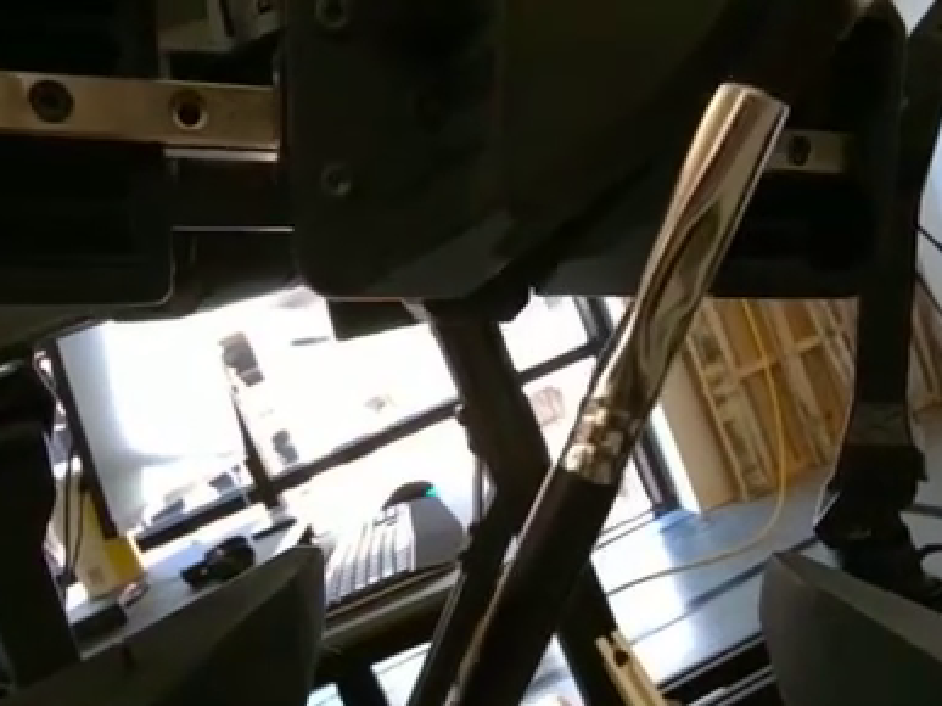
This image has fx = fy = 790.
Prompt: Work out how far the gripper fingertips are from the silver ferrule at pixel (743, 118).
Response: 2.5 in

